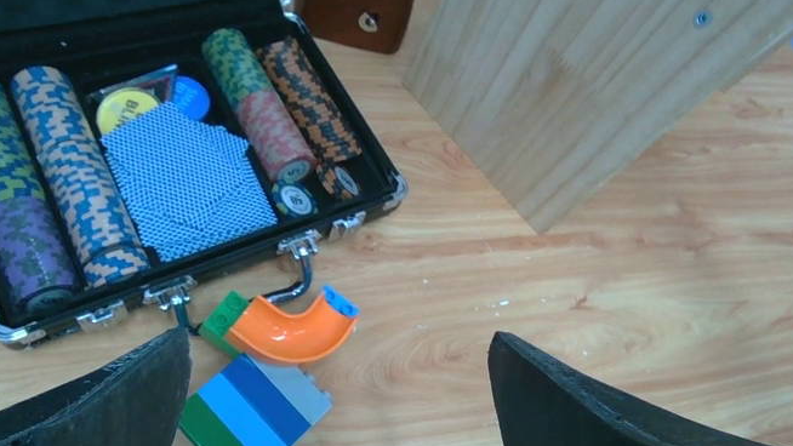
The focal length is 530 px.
What depth does the camera see the shelf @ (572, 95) at in cm? Digits only.
38.2
I'm wondering whether the blue patterned card deck is less wide than 19 cm. True or false?
true
What is the Euclidean distance between the shelf and the open poker-chip case @ (184, 270) in cm? Digits only.
30.4
how far away is the blue patterned card deck from the camera in this shot
(in cm) Digits only.
38.0
